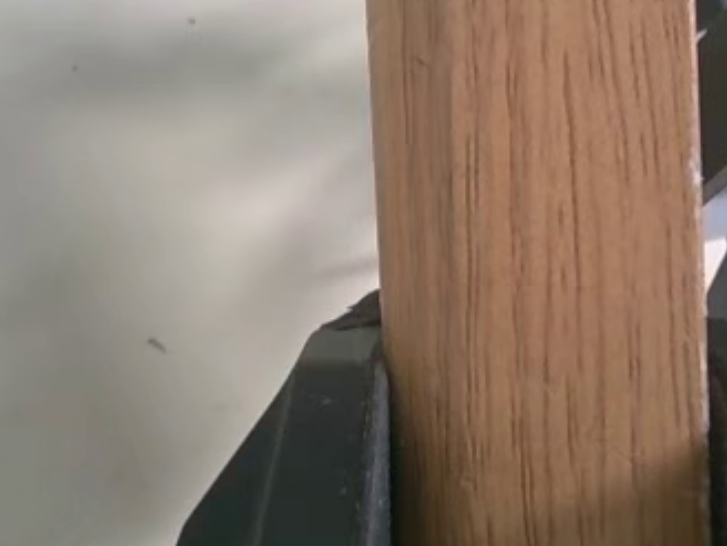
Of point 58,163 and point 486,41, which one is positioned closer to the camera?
point 486,41

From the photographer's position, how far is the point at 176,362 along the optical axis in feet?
0.84

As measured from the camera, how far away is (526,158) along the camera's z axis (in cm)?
7.4

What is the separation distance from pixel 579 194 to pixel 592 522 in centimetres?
2.7

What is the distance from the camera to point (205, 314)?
0.27m

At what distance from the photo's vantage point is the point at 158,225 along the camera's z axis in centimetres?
27.1

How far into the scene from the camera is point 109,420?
23.4cm

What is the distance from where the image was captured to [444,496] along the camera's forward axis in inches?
2.88

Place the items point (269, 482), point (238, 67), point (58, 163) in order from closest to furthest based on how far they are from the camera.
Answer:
1. point (269, 482)
2. point (58, 163)
3. point (238, 67)

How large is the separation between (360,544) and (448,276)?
0.077ft

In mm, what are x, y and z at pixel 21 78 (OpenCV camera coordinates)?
(-97, -56, 258)

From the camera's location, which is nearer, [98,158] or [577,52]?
[577,52]

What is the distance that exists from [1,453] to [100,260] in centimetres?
6.2

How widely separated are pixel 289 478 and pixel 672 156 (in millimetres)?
41

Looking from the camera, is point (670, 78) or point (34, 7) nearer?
point (670, 78)

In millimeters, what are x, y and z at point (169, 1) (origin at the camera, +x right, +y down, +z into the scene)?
(-68, -96, 315)

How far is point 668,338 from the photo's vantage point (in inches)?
2.79

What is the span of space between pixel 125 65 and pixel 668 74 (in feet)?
0.80

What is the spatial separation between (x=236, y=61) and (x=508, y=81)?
268 millimetres

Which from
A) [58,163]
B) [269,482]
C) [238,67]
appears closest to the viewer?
[269,482]

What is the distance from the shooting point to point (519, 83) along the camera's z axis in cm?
7.4

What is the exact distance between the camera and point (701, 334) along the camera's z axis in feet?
0.23

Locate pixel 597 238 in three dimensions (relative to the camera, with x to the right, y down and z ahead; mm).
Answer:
(20, -3, 72)
